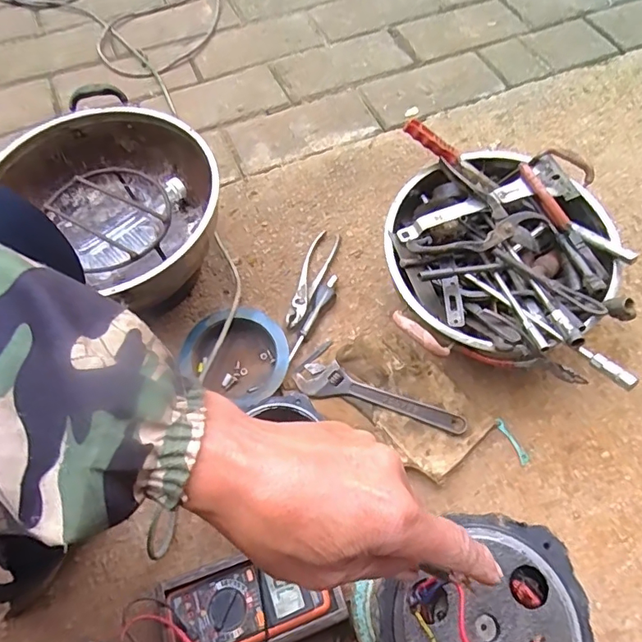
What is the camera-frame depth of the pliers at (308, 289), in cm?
80.9
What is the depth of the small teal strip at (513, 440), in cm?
69.6
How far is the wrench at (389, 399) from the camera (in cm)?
70.8
